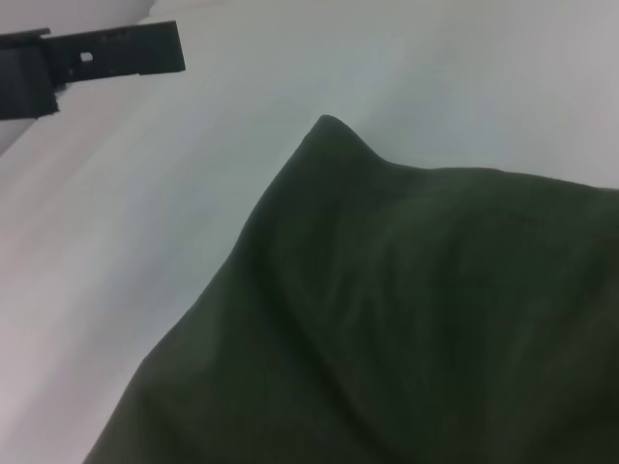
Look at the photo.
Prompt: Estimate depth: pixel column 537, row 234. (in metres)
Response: 0.184 m.

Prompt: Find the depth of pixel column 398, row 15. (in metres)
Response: 0.429 m.

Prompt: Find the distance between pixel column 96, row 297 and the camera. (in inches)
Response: 15.7 in.

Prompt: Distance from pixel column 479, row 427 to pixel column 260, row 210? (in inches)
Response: 5.6 in.

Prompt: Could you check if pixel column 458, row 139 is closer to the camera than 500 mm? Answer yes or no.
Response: Yes.

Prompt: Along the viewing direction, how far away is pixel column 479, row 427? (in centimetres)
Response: 16.0 cm.

